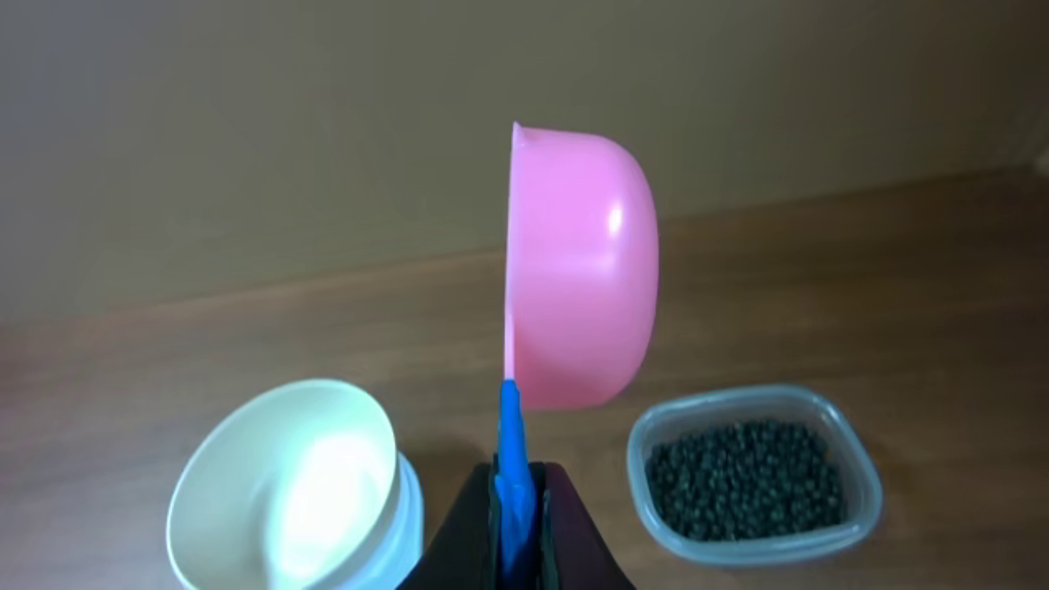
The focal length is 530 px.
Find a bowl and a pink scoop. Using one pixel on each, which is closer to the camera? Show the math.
Bowl: pixel (784, 402), depth ≈ 40.6 cm
Pink scoop: pixel (584, 236), depth ≈ 10.0 cm
Comparison: 10.0 < 40.6
Closer: pink scoop
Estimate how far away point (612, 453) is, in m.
0.468
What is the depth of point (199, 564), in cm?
36.5
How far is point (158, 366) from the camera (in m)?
0.618
